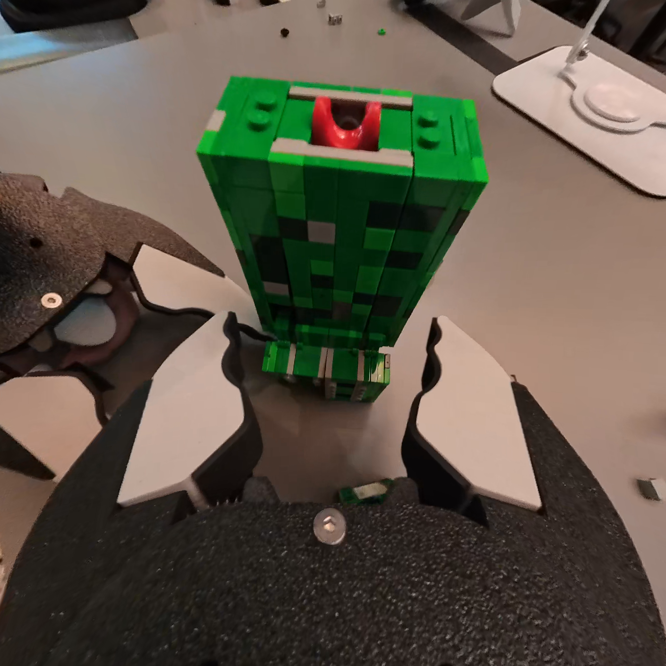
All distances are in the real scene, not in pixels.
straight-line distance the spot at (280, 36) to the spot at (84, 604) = 0.520 m
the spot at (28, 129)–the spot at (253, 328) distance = 0.340 m
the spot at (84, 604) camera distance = 0.043 m
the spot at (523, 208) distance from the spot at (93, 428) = 0.346 m
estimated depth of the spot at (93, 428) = 0.119 m
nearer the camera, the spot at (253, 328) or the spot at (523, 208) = the spot at (253, 328)
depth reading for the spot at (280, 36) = 0.354 m
